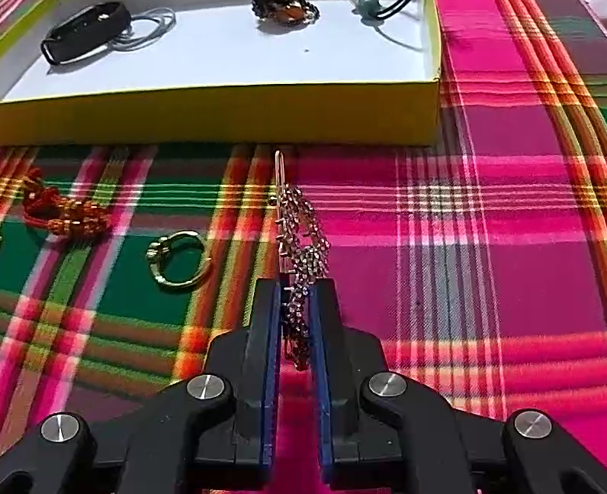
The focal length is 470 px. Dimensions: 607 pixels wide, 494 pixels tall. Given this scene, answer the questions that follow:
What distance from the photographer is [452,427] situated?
2.64 inches

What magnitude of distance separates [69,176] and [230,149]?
8.3cm

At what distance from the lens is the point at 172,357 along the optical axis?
0.491 ft

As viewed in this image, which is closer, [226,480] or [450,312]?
[226,480]

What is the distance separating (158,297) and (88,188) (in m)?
0.075

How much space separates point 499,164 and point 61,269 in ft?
0.604

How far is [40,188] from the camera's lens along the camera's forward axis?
191 mm

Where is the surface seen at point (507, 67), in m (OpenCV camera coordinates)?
(0.106, -0.088, 0.211)

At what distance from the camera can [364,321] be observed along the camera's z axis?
0.150 meters

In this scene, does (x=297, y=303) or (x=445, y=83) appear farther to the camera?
(x=445, y=83)

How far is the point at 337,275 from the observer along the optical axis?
0.526 feet

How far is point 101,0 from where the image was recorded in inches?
11.60

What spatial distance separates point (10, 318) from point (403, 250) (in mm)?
156

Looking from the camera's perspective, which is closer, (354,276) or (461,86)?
(354,276)

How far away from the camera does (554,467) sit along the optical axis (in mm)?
56

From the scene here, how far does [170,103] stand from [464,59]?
14.9cm

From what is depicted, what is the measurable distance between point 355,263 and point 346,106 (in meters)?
0.061

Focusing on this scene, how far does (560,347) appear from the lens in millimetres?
132

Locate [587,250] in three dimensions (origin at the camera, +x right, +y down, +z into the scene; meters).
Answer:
(0.103, 0.005, 0.149)

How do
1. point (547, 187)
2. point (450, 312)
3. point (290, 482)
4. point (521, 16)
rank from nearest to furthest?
1. point (290, 482)
2. point (450, 312)
3. point (547, 187)
4. point (521, 16)

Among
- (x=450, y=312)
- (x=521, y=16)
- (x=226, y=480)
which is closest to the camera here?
(x=226, y=480)

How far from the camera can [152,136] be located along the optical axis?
20.5cm

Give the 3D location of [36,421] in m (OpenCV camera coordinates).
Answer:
(-0.092, 0.065, 0.138)
